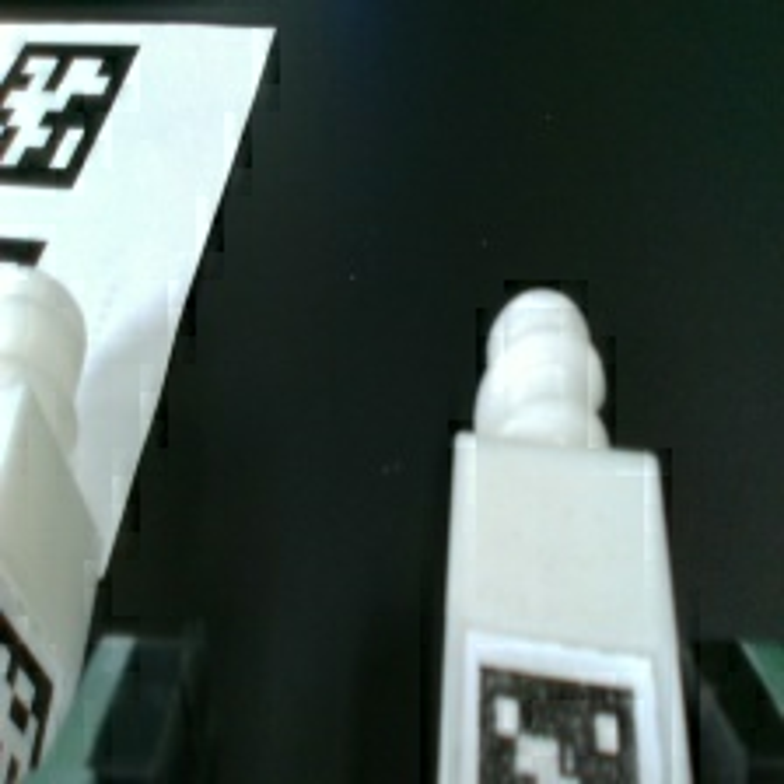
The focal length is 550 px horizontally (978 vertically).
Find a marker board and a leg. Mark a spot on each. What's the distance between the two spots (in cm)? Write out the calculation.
Marker board: pixel (134, 194), depth ≈ 17.5 cm
Leg: pixel (561, 526), depth ≈ 8.5 cm
Difference across the image ≈ 11.8 cm
Depth difference = 17.5 - 8.5 = 9.0 cm
Straight-line distance = √(difference across the image² + depth difference²) = √(11.8² + 9.0²) = 14.8 cm
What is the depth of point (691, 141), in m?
0.167
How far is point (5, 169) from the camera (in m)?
0.184
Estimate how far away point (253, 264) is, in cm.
15.8
